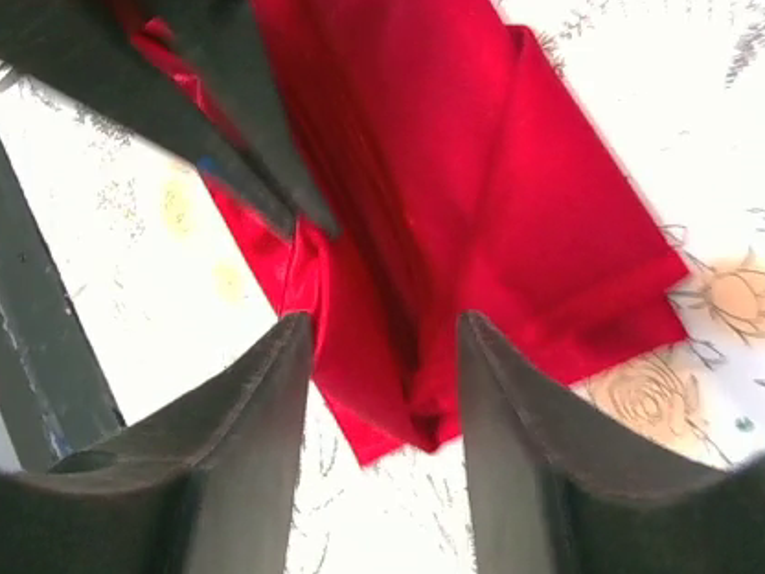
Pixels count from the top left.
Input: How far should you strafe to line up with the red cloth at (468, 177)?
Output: 1.0 inches right
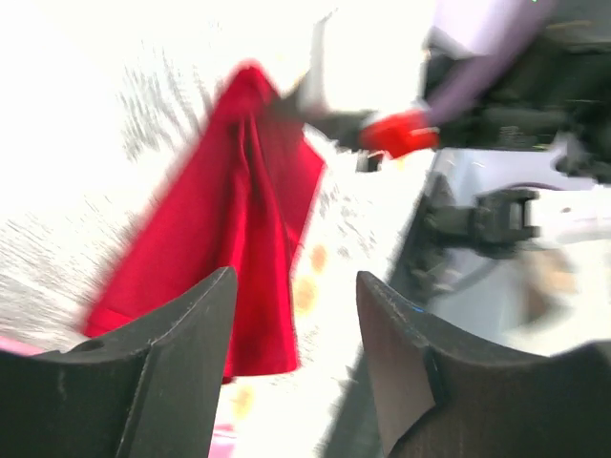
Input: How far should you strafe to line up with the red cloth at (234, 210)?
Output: 1.8 inches left
